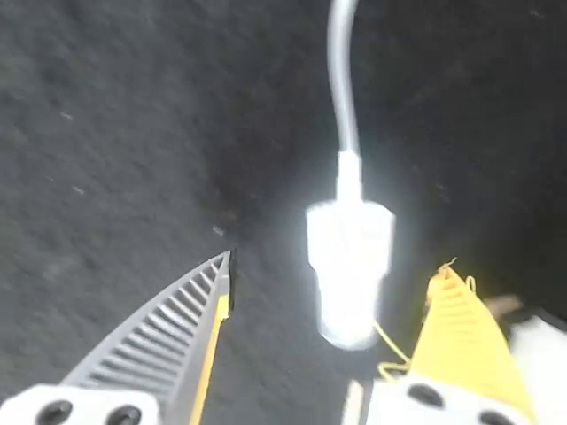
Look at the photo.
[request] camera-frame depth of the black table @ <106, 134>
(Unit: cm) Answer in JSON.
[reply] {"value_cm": 12.7}
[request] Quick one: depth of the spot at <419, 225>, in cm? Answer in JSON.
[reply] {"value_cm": 13.6}
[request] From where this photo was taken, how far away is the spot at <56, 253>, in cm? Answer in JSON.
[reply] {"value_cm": 14.4}
